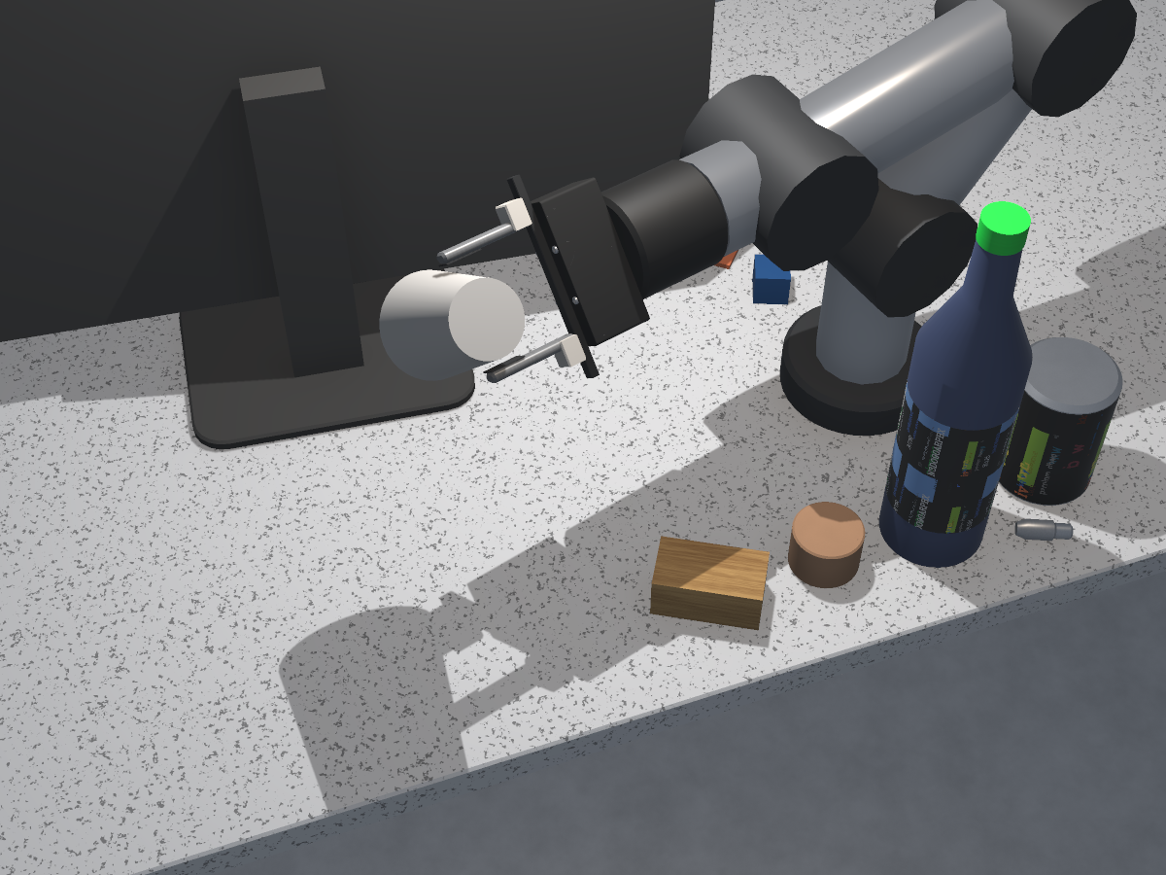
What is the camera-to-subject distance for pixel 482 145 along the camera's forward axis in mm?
1265

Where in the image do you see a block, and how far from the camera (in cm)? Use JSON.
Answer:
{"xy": [708, 582], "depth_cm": 119.7}

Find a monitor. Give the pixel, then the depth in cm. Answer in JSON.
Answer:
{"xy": [307, 172], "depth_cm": 121.2}

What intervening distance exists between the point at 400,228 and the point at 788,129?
0.33m

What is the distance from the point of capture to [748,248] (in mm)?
1470

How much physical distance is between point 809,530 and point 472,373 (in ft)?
1.00

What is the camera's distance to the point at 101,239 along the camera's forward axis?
124.7cm

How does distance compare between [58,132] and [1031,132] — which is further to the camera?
[1031,132]

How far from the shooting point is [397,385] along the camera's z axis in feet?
4.44

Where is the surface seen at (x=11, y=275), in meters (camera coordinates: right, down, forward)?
(-0.412, -0.117, 1.252)

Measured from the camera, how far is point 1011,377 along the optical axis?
111.0 cm

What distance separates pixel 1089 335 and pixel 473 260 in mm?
500

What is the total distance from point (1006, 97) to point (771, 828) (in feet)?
3.94

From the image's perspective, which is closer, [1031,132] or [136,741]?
[136,741]

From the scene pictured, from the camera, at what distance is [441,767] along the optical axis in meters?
1.14

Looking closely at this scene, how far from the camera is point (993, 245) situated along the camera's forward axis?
1047 mm

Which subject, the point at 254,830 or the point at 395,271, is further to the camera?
the point at 395,271

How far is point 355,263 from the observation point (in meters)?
1.32

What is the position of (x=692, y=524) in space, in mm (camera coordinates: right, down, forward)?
(80, 64, 1276)
